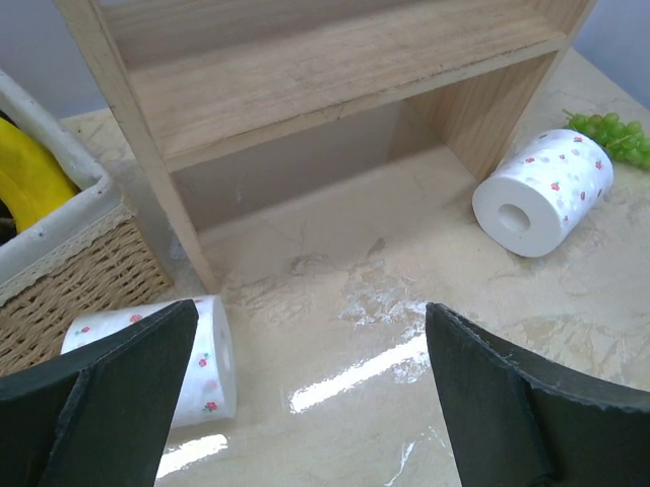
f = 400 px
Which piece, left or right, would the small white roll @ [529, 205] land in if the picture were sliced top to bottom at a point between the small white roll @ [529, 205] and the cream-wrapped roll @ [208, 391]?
right
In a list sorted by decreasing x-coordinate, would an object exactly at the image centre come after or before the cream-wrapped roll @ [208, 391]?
before
